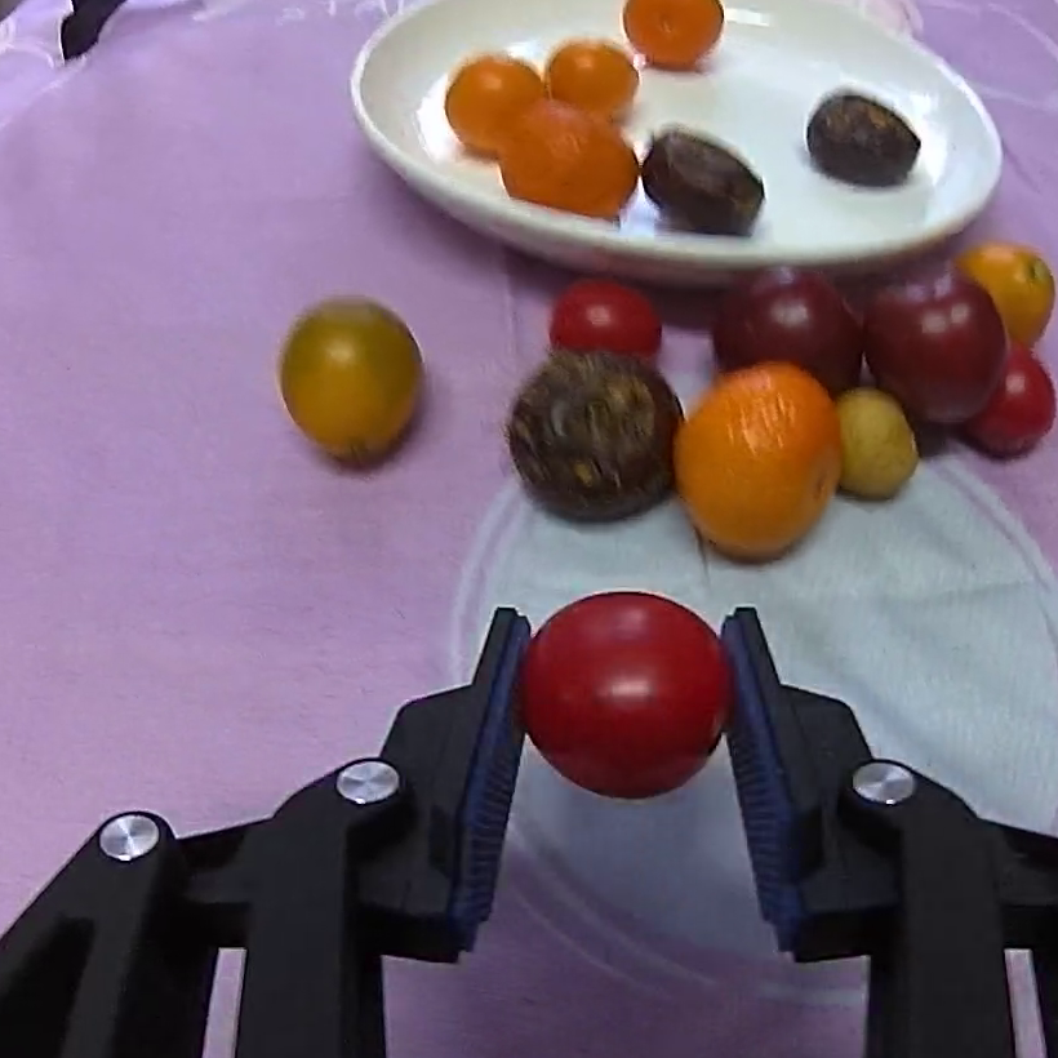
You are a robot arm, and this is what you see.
* **width across the red fruit at (622, 681):** 2.9 cm.
* **the yellow-brown round fruit at (350, 367) range from camera:** 18.3 cm.
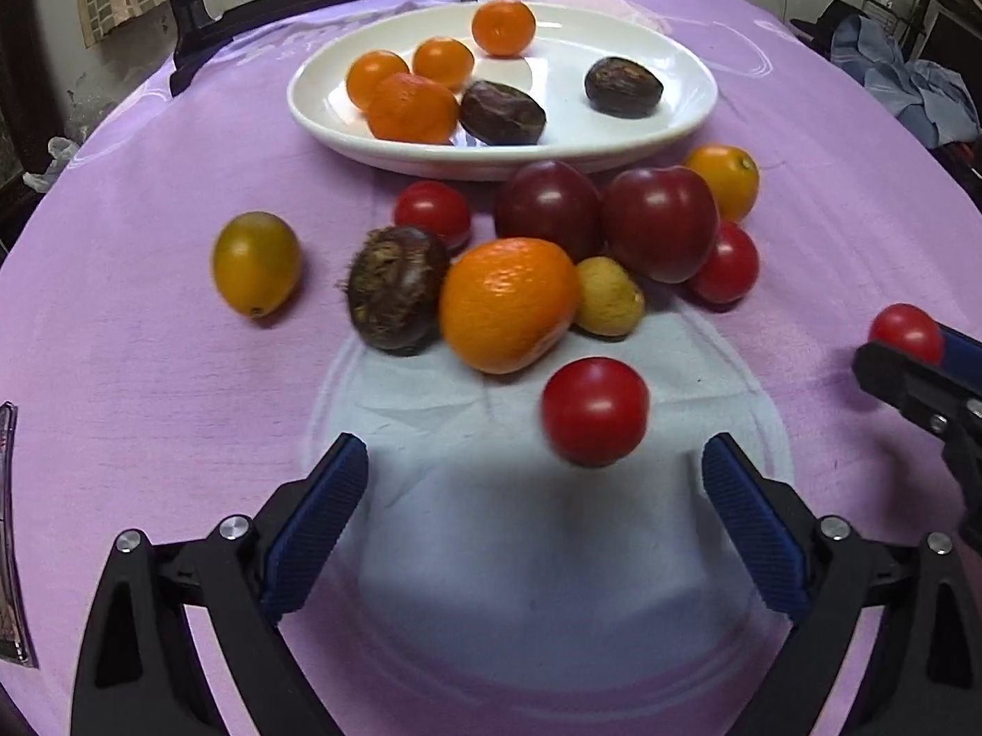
* **the white plate at (572, 37) range from camera:** 28.4 cm.
